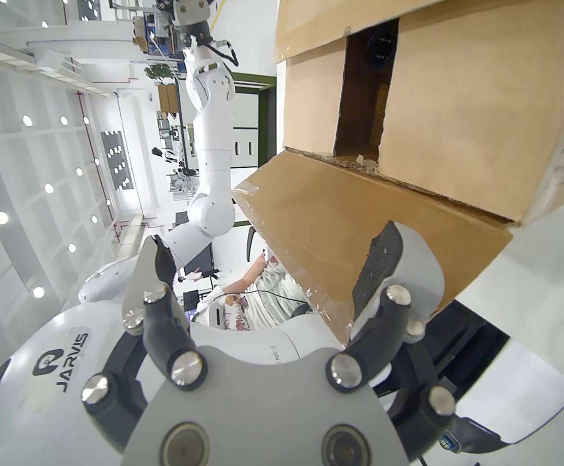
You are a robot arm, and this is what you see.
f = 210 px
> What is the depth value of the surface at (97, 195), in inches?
That's 231.3 inches.
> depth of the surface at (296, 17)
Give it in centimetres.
24.4 centimetres from the camera.
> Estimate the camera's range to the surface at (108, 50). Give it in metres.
Depth: 4.066 metres.
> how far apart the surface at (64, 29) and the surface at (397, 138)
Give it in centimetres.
About 658.5 centimetres, straight-line.
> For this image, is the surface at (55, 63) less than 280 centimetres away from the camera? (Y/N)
N.
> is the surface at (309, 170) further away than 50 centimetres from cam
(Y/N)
N.
